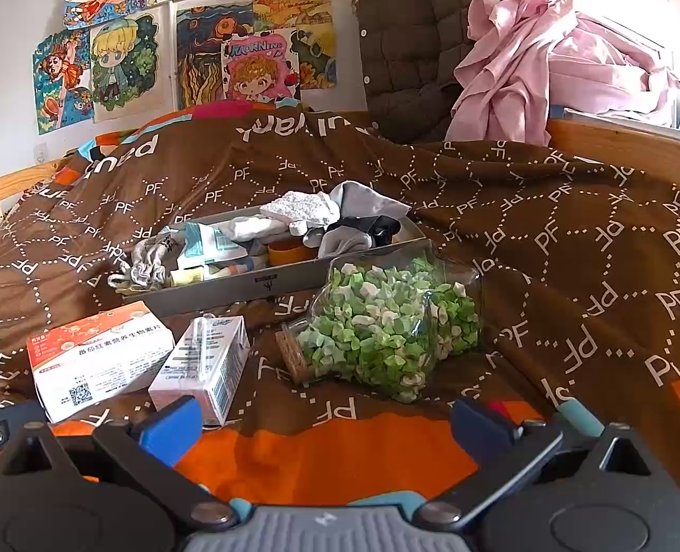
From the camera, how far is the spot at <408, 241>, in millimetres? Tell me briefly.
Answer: Along the camera's viewing axis, the spot at <408, 241> is 428 millimetres out.
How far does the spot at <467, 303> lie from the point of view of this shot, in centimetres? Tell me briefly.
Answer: The range from the camera to the spot at <467, 303> is 29.7 centimetres.
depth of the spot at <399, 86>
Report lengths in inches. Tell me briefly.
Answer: Measured from the camera, the spot at <399, 86> is 35.3 inches away.
